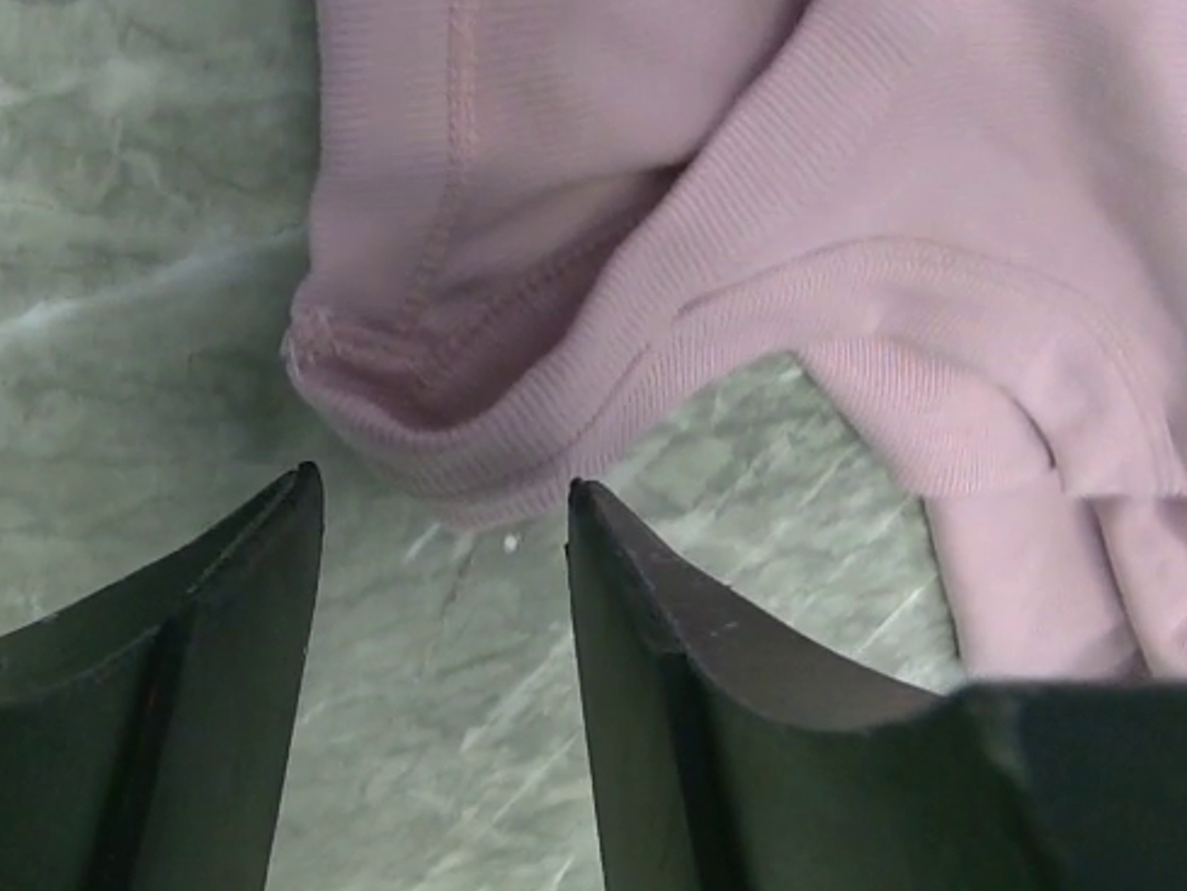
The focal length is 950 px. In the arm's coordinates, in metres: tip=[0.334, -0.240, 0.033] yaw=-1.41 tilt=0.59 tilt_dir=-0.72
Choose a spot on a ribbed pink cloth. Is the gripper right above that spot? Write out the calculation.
Ribbed pink cloth: at (867, 86)
Going straight down, the gripper lands at: (436, 487)
Error right in the image ≈ 0.072 m
Error up in the image ≈ 0.057 m
Image right, in the arm's axes = (cos(yaw), sin(yaw)) = (cos(-1.41), sin(-1.41)) = (0.160, -0.987)
Image up, in the arm's axes = (-sin(yaw), cos(yaw)) = (0.987, 0.160)
Move = error right × image right + error up × image up = 0.072 × (0.160, -0.987) + 0.057 × (0.987, 0.160) = (0.068, -0.062) m
New position = tip + move = (0.334, -0.240) + (0.068, -0.062) = (0.402, -0.302) m
Length of the move = √(0.068² + (-0.062)²) = 0.092 m
Lined up (within 0.02 m)? 0.092 ≥ 0.02, so no
